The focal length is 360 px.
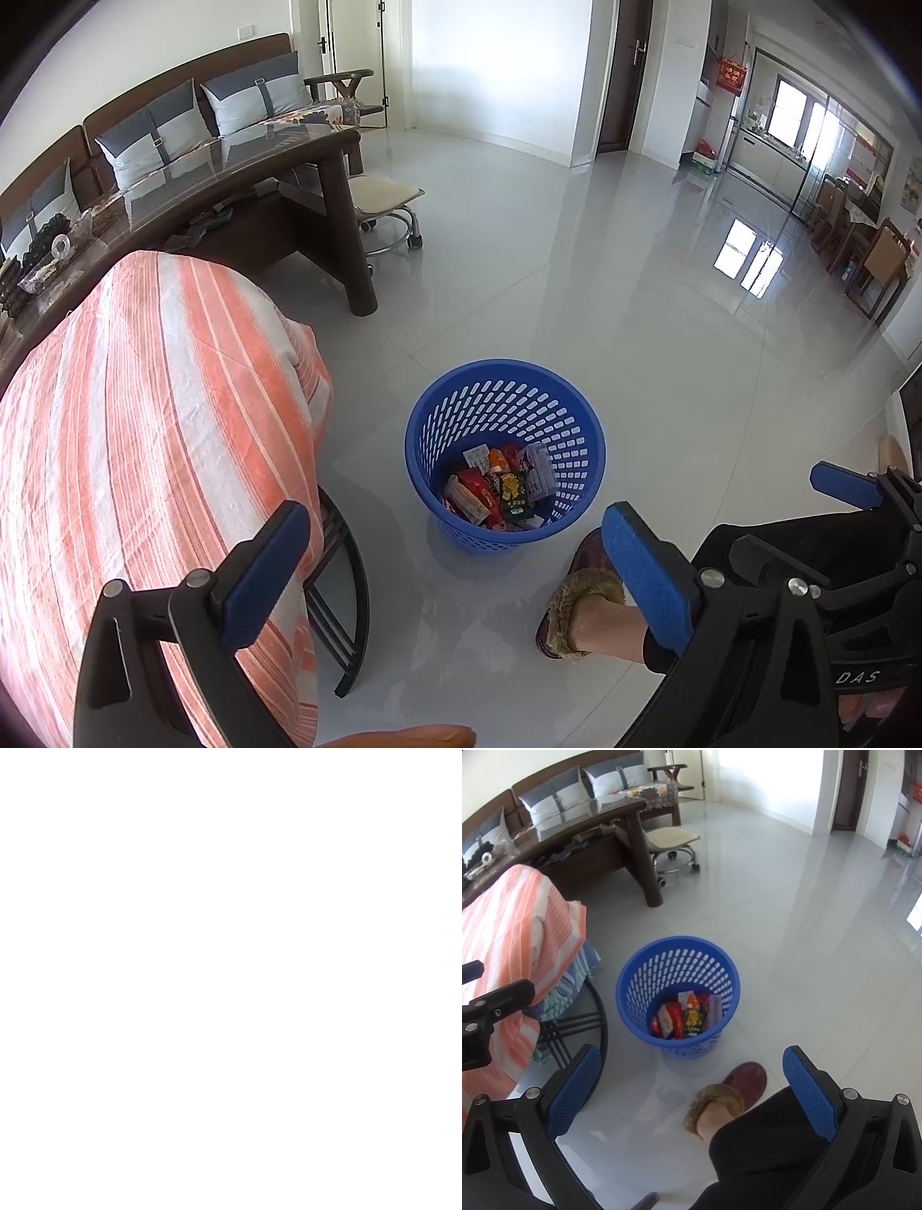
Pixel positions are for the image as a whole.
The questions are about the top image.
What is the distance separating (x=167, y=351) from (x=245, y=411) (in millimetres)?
121

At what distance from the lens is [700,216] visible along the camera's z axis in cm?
154.5

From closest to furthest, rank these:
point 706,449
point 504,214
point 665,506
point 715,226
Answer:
point 665,506, point 706,449, point 504,214, point 715,226

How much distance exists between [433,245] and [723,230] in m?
1.817

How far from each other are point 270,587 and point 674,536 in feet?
2.444

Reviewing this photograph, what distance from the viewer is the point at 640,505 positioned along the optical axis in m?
0.621

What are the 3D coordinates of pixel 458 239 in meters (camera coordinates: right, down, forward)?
(0.017, -0.544, 1.128)

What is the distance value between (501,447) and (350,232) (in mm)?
567

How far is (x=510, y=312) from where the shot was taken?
91.6cm

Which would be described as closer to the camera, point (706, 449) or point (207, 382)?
point (207, 382)

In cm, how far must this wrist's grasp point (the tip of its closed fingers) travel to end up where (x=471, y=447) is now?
50.2

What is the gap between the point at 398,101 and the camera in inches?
80.10

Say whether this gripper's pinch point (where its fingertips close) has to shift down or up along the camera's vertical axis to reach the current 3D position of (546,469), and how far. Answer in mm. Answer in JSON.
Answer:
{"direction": "down", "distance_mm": 81}

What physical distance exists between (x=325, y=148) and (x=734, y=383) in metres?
1.198

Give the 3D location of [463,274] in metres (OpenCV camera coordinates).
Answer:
(0.027, -0.364, 1.005)

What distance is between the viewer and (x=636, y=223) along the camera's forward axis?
52.40 inches

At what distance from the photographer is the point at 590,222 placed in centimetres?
128.0

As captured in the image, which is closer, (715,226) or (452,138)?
(715,226)

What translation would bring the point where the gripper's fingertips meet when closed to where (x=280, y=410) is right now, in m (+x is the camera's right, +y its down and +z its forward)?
(-0.102, -0.027, 0.060)

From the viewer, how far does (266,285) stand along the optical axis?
964 mm

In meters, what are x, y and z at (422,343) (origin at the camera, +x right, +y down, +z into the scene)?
(-0.078, -0.131, 0.838)

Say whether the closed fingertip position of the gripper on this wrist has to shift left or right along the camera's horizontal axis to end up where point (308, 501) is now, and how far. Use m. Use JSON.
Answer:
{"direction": "left", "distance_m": 0.082}

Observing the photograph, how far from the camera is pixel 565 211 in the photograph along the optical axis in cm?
132.0

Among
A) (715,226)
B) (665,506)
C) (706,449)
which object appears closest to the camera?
(665,506)

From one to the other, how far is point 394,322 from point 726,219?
234.8 centimetres

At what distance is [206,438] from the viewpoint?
0.172 meters
